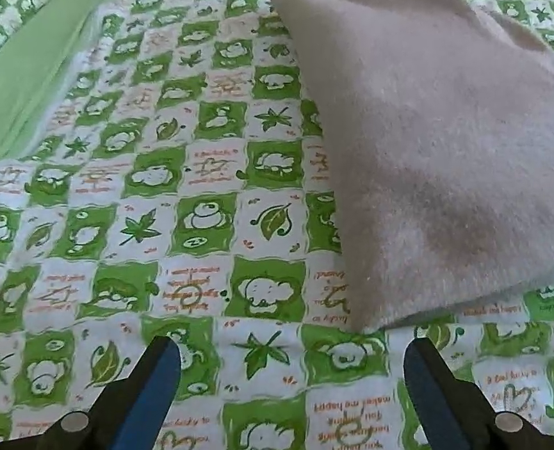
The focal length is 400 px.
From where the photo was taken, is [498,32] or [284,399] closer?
[284,399]

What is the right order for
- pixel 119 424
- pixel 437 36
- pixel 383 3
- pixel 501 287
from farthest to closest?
pixel 383 3 > pixel 437 36 > pixel 501 287 > pixel 119 424

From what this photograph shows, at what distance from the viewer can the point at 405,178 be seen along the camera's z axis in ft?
0.592

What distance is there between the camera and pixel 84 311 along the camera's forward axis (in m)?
0.200

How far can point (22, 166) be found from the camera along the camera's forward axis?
0.261 m

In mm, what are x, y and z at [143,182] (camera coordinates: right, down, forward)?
(-90, -29, 254)

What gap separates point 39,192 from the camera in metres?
0.252

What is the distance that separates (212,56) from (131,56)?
94mm

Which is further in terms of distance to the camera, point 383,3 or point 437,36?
point 383,3

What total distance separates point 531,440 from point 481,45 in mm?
280

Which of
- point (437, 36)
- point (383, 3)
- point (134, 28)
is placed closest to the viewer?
point (437, 36)

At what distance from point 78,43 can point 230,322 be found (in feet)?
1.298

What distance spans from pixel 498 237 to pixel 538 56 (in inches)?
8.15

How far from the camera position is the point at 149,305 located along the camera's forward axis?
7.95 inches

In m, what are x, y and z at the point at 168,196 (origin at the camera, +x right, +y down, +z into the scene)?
(-0.071, -0.019, 0.250)

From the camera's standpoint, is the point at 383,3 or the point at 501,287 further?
the point at 383,3

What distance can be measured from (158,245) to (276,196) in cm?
7.7

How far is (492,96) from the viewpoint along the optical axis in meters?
0.210

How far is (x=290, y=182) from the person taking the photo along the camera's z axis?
0.249 meters

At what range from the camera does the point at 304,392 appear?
168mm

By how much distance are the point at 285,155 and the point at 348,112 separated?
0.231ft

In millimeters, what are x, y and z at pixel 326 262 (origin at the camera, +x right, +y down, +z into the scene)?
(26, 20, 211)

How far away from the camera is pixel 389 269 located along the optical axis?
0.168 m
